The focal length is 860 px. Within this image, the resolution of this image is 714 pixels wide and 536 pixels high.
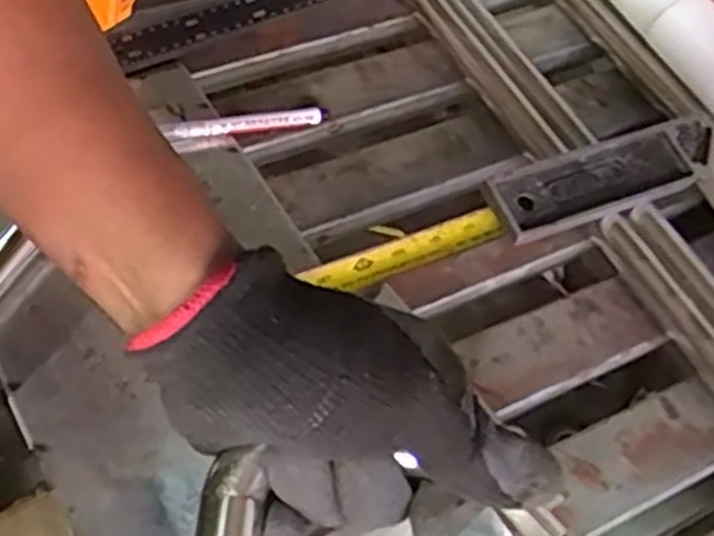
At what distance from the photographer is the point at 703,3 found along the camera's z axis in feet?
2.038

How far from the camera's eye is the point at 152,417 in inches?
18.42

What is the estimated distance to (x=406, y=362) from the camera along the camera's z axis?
12.08 inches

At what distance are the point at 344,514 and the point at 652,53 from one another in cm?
46.0

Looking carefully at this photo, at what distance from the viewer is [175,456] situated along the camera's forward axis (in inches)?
18.00

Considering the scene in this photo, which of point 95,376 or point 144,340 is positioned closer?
point 144,340

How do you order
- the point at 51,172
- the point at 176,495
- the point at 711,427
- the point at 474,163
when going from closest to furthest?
the point at 51,172 < the point at 176,495 < the point at 711,427 < the point at 474,163

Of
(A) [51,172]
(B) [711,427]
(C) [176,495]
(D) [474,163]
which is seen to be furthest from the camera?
(D) [474,163]

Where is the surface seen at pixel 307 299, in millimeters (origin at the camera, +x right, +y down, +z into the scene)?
(-19, 12, 319)

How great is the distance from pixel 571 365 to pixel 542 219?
89 millimetres

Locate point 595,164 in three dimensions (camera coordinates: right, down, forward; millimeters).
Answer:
(150, -67, 575)

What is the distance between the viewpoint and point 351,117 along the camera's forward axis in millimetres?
619

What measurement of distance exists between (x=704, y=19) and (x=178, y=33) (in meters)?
0.366

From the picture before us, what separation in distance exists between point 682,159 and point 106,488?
1.343 ft

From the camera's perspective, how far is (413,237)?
1.776ft

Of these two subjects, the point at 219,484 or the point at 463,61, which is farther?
the point at 463,61

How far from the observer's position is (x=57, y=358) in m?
0.469

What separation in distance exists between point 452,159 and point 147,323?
335 millimetres

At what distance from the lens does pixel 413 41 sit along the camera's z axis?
66.9 centimetres

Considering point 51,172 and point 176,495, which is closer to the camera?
point 51,172

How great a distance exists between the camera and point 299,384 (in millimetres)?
297

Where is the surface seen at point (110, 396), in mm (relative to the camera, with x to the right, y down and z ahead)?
(-136, 71, 467)

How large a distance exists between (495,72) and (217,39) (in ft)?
0.678
